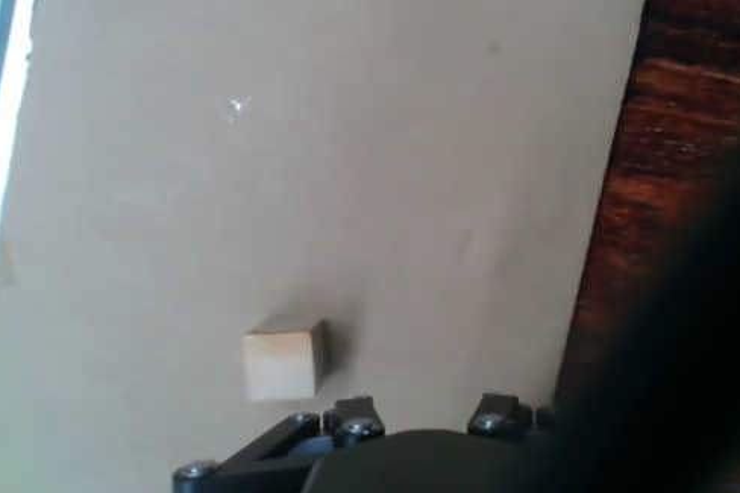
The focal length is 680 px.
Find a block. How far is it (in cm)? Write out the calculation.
Position in the image: (287, 342)
Edges: (244, 360), (325, 360)
Size in the image = 325 - 244 = 81 px
Actual size ~ 3.6 cm
Depth = focal length * actual size / size in the image = 680 * 3.6 / 81 = 30.2 cm
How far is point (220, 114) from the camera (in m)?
0.338
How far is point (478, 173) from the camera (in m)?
0.337
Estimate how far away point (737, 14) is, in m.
0.337
